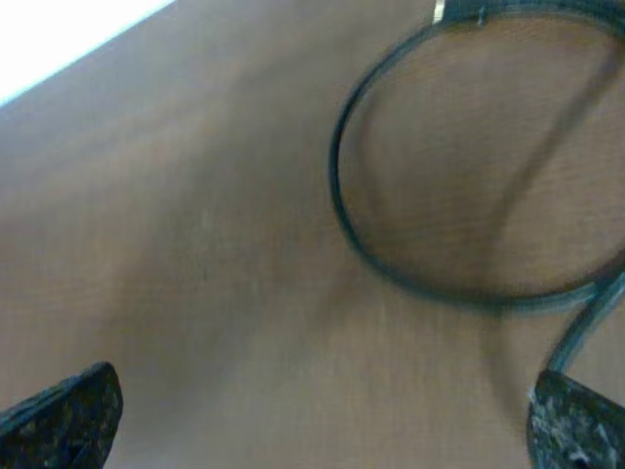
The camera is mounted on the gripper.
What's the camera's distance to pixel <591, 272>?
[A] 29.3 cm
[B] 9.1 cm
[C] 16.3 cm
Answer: C
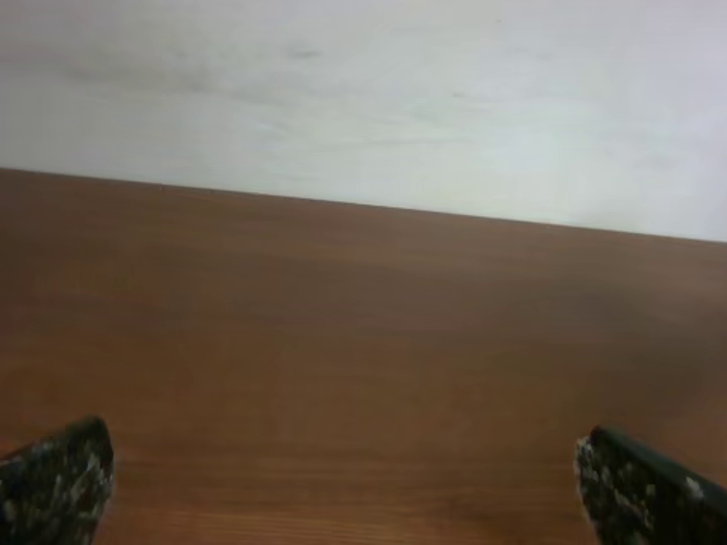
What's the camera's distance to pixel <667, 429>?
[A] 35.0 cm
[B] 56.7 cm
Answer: A
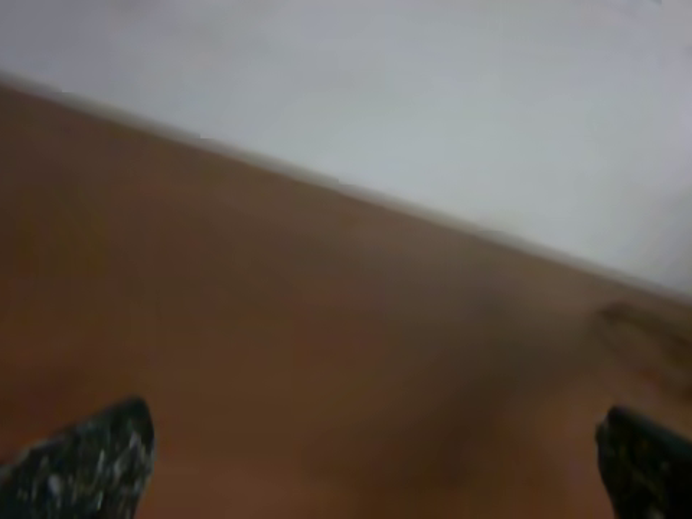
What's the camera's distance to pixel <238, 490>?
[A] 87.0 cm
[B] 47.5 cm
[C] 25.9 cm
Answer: C
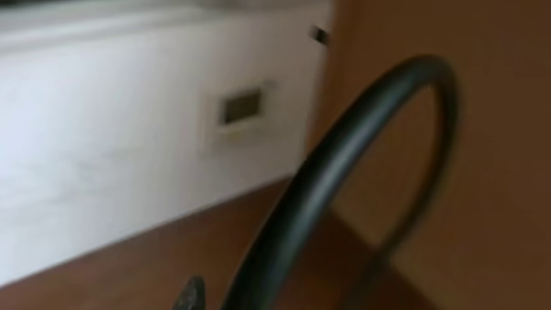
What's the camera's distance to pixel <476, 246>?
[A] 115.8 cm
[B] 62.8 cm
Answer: B
